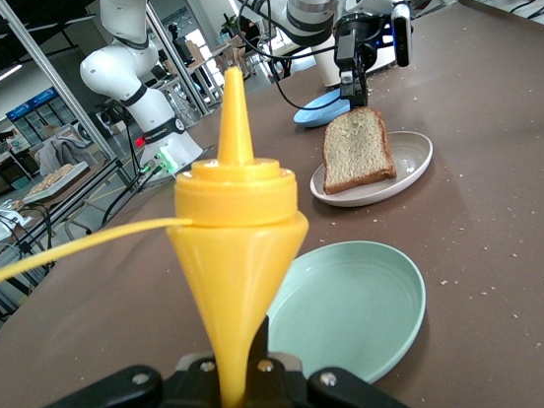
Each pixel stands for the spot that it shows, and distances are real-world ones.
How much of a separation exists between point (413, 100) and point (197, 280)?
2.656ft

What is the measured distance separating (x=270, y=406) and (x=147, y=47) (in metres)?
1.107

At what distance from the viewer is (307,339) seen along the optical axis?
0.389 metres

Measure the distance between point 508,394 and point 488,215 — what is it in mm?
214

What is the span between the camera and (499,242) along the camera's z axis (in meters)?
0.389

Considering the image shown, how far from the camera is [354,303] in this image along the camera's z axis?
1.322 ft

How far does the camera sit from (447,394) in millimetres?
290

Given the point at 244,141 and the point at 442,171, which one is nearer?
the point at 244,141

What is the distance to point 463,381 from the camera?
292 millimetres

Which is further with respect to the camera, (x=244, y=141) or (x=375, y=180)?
(x=375, y=180)

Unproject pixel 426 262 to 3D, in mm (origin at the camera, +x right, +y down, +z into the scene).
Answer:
(167, 64, 412)

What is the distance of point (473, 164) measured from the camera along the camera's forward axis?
52.3 centimetres

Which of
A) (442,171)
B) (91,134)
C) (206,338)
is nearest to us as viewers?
(206,338)

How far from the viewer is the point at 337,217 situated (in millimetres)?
565

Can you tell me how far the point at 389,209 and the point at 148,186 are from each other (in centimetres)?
86.5

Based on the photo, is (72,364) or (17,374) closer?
(72,364)

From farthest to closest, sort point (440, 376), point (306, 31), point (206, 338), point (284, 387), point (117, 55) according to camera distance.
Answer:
point (117, 55), point (306, 31), point (206, 338), point (440, 376), point (284, 387)

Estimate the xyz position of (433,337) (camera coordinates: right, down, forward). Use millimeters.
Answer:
(142, 118, 334)

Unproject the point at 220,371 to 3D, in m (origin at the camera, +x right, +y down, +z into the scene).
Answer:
(-0.015, 0.050, 0.113)

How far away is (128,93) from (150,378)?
104.0 cm

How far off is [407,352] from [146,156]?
39.67 inches

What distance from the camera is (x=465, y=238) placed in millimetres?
414

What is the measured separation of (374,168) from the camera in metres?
0.575
